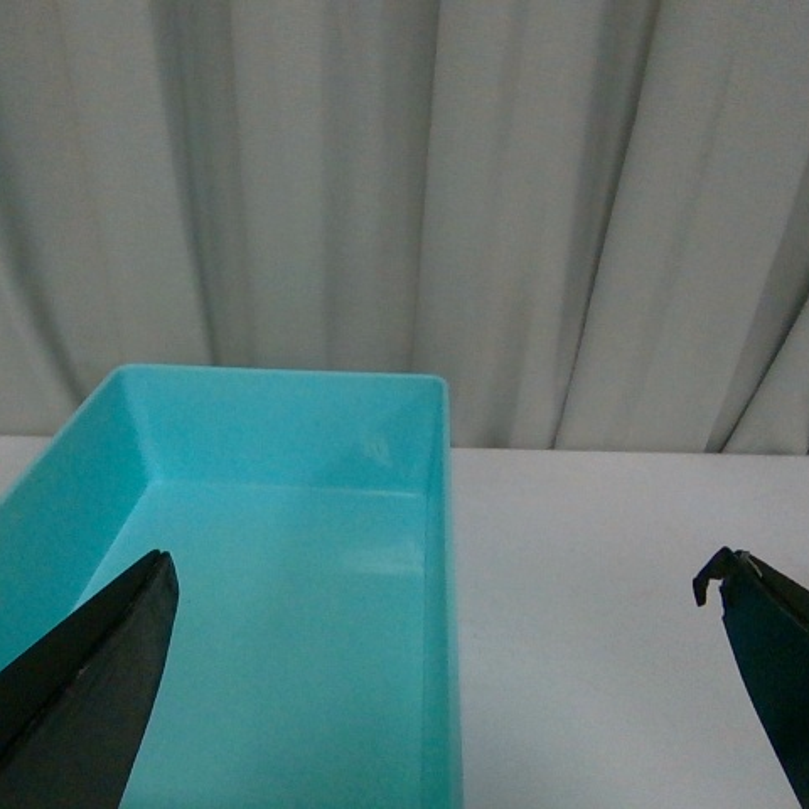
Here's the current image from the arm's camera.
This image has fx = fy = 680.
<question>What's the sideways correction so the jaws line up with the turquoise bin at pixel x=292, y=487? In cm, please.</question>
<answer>Left: 7.3 cm.</answer>
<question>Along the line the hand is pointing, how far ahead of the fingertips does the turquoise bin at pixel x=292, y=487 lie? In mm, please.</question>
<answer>350 mm.</answer>
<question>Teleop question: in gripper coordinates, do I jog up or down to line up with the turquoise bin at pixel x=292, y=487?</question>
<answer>Down.</answer>
